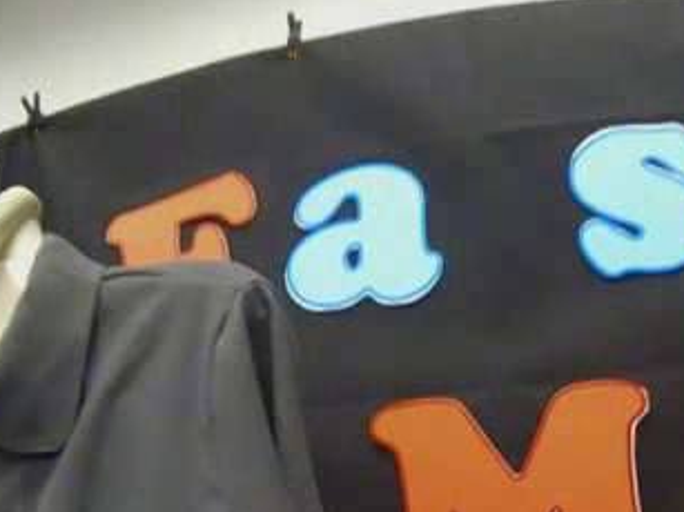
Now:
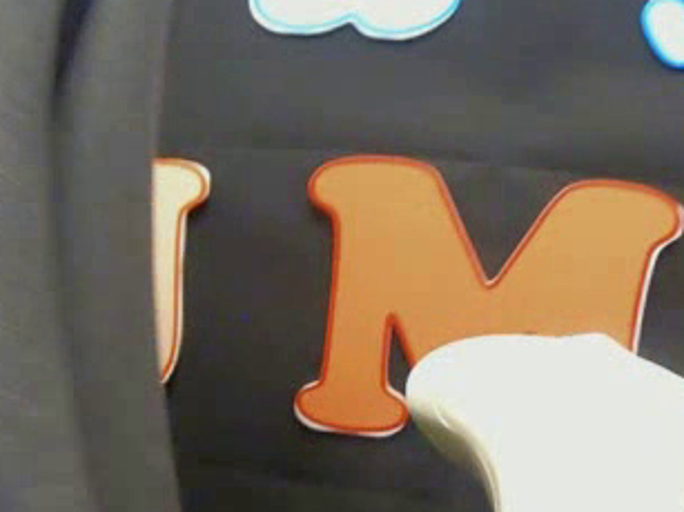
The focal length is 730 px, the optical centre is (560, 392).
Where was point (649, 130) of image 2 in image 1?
[606, 332]
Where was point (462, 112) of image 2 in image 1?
[466, 351]
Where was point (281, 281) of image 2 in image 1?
[367, 501]
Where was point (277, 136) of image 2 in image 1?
[339, 395]
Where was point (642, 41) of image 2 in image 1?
[584, 262]
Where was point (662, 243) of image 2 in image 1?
[637, 418]
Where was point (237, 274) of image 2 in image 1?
[334, 496]
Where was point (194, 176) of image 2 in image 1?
hidden
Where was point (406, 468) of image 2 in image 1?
out of view
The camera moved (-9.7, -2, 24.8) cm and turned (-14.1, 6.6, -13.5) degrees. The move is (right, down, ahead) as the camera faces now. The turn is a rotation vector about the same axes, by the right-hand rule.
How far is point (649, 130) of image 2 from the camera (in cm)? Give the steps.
Match in image 1: (606, 332)
Lens distortion: too large to triangulate
Depth by eye ~ 75.1 cm
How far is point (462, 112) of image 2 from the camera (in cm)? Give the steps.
Match in image 1: (466, 351)
Lens distortion: too large to triangulate
Depth by eye ~ 73.4 cm
